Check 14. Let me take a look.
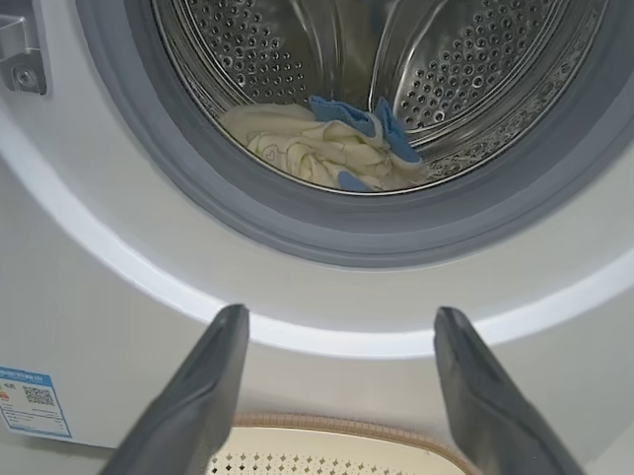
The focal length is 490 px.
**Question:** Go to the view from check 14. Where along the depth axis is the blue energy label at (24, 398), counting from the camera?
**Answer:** 44.8 centimeters

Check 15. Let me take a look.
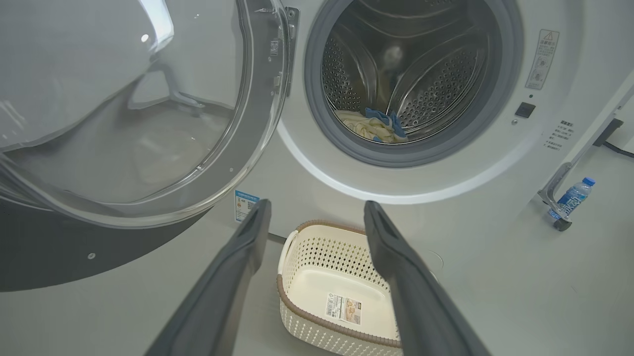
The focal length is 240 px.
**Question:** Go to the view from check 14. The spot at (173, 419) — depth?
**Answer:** 7.5 centimeters

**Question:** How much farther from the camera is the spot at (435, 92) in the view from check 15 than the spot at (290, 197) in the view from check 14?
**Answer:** 33.7 centimeters

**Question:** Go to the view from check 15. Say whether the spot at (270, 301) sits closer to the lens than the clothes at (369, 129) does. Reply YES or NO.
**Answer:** YES

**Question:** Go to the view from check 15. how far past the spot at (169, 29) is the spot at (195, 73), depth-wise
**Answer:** 4.1 centimeters

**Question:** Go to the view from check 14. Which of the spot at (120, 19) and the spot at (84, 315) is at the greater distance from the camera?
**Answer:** The spot at (84, 315)

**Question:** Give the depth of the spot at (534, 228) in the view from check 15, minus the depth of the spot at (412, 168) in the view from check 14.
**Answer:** 39.8 centimeters

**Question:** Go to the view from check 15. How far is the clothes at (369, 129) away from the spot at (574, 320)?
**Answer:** 76.2 centimeters

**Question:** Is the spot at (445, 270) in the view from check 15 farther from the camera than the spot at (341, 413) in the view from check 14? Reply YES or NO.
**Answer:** YES

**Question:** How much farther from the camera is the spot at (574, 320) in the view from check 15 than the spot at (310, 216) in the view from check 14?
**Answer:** 26.3 centimeters

